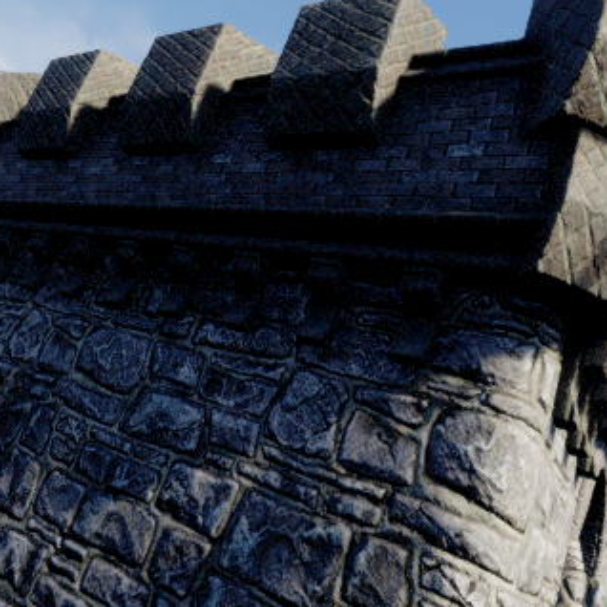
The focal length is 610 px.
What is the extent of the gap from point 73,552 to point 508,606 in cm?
433

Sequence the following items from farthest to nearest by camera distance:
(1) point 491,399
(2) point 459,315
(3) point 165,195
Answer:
1. (3) point 165,195
2. (2) point 459,315
3. (1) point 491,399

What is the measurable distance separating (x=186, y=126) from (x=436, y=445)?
4.84m

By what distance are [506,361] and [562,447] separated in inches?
65.2

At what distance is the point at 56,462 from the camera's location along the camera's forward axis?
723 centimetres

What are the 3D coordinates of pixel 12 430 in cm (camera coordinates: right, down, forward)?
(-393, 172, 780)

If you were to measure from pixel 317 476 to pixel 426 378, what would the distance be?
1337mm

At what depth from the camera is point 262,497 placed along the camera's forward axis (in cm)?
596

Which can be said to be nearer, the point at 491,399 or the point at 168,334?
the point at 491,399

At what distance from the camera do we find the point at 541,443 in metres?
5.78

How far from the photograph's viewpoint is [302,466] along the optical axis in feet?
19.5

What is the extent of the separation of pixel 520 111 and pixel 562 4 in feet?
3.82

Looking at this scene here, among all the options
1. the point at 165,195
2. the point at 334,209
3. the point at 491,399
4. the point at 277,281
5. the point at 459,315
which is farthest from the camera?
the point at 165,195

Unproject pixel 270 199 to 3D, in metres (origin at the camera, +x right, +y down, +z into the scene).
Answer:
(-0.41, -1.19, 6.93)

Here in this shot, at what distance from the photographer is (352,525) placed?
552cm

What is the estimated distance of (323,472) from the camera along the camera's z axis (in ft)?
19.1

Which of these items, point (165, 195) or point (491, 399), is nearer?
point (491, 399)

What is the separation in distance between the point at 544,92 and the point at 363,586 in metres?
4.54

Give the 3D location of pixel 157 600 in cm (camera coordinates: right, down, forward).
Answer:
(-145, 288, 594)

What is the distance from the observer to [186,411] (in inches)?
266

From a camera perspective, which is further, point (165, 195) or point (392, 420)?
point (165, 195)

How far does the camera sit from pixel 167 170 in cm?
798

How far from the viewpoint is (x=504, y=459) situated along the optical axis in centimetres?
538
